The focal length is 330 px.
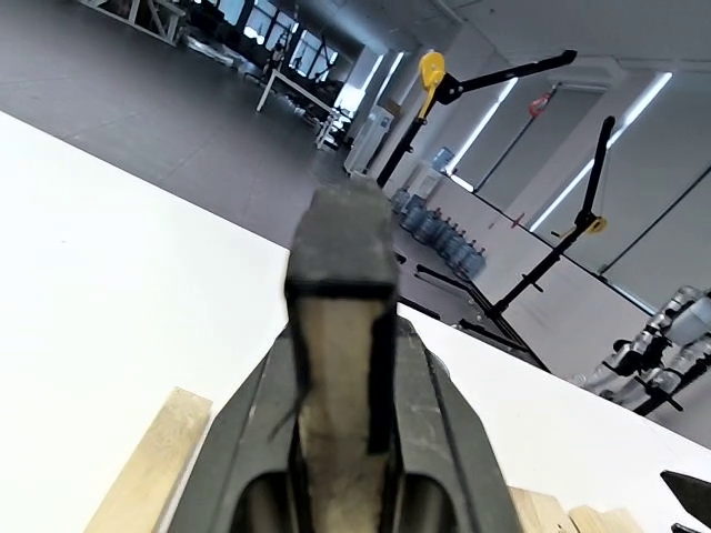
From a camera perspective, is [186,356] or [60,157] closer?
[186,356]

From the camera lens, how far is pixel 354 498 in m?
0.06

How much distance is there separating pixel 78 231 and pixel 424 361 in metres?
0.32

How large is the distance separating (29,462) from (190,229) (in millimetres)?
267

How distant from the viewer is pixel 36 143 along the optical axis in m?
0.33

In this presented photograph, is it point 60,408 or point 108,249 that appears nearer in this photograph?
point 60,408

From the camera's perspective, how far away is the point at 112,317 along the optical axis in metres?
0.23

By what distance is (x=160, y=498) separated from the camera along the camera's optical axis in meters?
0.15

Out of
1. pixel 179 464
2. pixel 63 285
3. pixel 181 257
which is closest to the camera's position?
pixel 179 464

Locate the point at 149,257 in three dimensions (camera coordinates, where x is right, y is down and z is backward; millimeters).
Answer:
(-181, -30, -299)

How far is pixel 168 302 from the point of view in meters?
0.27

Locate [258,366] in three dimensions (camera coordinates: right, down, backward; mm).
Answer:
(-21, 16, -73)

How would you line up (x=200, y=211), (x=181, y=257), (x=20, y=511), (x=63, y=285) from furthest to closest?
(x=200, y=211) → (x=181, y=257) → (x=63, y=285) → (x=20, y=511)

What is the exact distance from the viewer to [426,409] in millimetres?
63

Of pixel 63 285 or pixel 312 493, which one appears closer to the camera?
pixel 312 493

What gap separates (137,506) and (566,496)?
0.41 m

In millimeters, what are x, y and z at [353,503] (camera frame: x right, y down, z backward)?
(0, 40, -63)

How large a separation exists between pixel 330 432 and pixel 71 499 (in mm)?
164

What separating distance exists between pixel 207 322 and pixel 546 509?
0.32m

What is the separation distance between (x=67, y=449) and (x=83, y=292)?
11.7cm

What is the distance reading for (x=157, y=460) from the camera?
166mm

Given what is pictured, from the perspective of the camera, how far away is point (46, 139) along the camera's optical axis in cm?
34.7

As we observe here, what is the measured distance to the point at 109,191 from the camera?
34.0 cm
